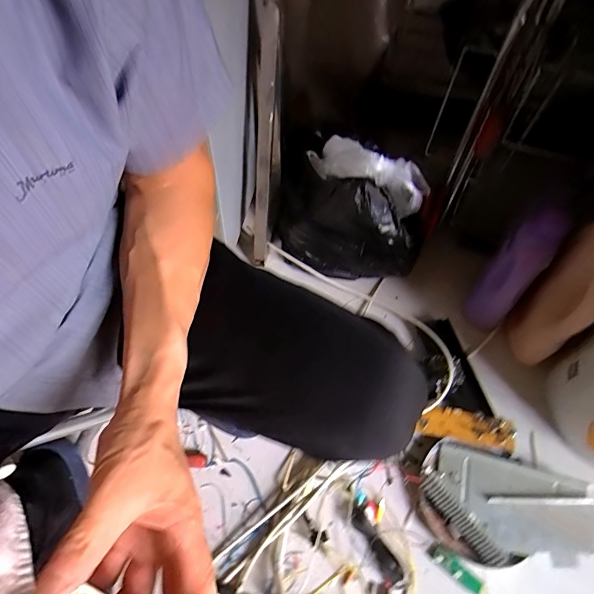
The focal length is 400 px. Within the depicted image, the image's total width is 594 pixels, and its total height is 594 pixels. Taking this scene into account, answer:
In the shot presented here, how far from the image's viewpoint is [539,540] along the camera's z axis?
2.053 ft

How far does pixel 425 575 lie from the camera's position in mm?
622

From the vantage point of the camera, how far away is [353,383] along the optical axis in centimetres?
36.2

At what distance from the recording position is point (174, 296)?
0.33 meters

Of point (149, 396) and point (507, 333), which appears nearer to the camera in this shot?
point (149, 396)

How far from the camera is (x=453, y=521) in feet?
2.12

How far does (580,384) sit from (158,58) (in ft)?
2.68

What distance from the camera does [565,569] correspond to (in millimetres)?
607

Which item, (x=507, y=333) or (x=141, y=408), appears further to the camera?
(x=507, y=333)

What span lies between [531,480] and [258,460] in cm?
46.3

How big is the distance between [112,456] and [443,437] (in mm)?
617

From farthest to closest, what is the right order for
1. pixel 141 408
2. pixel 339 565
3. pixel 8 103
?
pixel 339 565
pixel 141 408
pixel 8 103

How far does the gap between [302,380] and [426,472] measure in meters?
0.46

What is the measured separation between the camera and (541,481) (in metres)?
0.67

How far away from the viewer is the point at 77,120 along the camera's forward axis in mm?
228

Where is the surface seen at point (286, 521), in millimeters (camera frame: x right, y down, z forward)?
(-17, 359, 637)

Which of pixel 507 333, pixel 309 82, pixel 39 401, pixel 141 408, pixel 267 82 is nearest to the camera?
pixel 141 408

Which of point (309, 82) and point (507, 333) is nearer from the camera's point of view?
point (507, 333)

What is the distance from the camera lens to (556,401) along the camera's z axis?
77.8 cm

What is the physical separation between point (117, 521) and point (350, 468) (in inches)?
19.23

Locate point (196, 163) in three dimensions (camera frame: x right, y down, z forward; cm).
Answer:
(-9.7, -12.9, 38.2)

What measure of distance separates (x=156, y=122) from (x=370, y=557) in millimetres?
672

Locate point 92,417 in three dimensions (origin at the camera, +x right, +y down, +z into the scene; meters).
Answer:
(-0.293, 0.172, 0.569)
